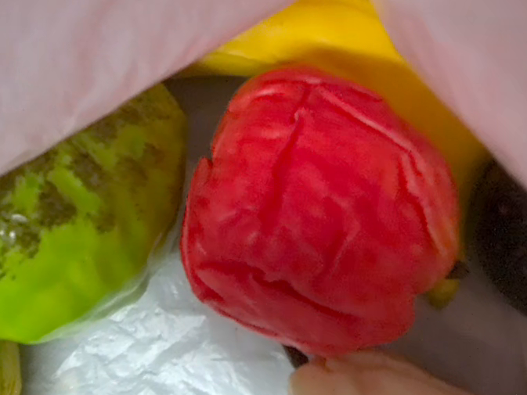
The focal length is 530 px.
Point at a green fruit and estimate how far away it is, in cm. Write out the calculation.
Pixel: (36, 252)
Opposite edges: (28, 162), (112, 305)
Span in the image = sqrt((112 - 28)^2 + (305 - 162)^2) = 166 px
True span ≈ 3.8 cm
Distance = focal length * true span / span in the image = 530 * 3.8 / 166 = 12.1 cm
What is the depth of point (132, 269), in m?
0.13
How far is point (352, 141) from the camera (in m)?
0.12
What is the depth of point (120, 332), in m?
0.18
